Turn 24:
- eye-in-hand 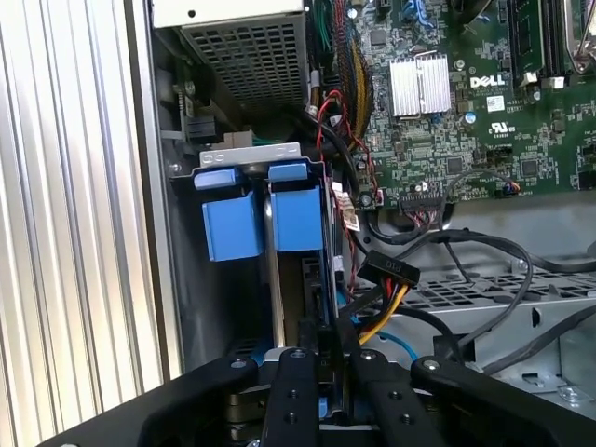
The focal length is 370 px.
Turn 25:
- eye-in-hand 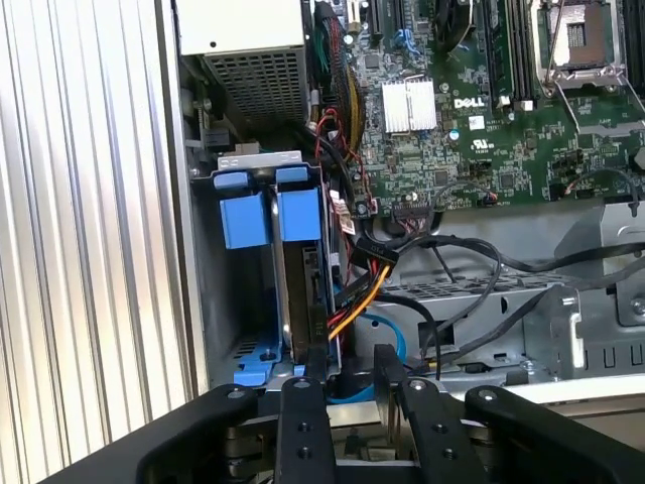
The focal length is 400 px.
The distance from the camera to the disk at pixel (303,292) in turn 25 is 21.6 cm.
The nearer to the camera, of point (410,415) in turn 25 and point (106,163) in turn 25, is point (410,415) in turn 25.
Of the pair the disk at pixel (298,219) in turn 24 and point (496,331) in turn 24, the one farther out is point (496,331) in turn 24.
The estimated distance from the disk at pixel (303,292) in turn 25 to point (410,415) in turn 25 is 12.3 cm.
